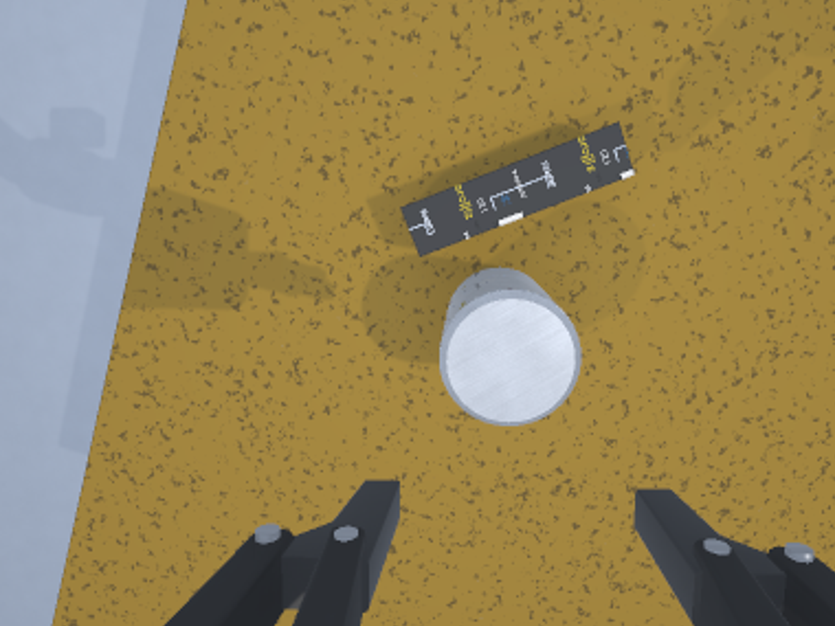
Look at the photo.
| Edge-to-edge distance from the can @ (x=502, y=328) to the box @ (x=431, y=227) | 3 centimetres |
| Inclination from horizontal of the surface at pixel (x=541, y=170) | 0° |
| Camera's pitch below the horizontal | 77° |
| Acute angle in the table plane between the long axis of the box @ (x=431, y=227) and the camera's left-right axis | 22° |
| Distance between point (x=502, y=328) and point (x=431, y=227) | 8 centimetres |
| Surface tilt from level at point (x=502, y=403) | 0° |
